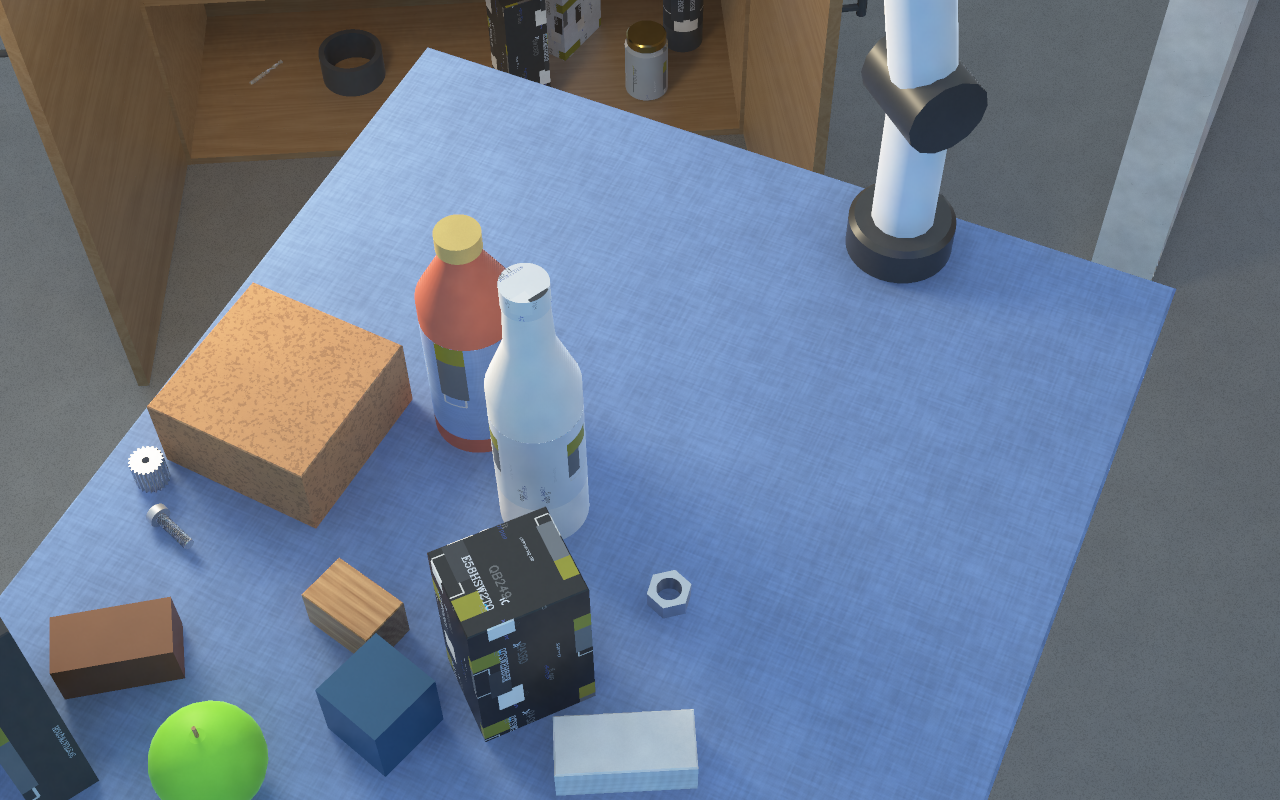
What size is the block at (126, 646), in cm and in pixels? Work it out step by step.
Actual size ≈ 8.0 cm
Edge pixels: (50, 659), (182, 637)
Size in the image = √((182 − 50)² + (659 − 637)²) = 134 px
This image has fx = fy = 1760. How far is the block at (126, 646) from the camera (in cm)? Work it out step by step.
Depth = focal length × actual size ÷ size in the image = 1760 × 8.0 ÷ 134 = 105.1 cm
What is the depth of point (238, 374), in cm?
117.5
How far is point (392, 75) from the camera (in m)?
2.624
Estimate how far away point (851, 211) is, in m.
1.297
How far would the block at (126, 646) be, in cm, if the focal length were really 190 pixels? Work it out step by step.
Depth = focal length × actual size ÷ size in the image = 190 × 8.0 ÷ 134 = 11.3 cm
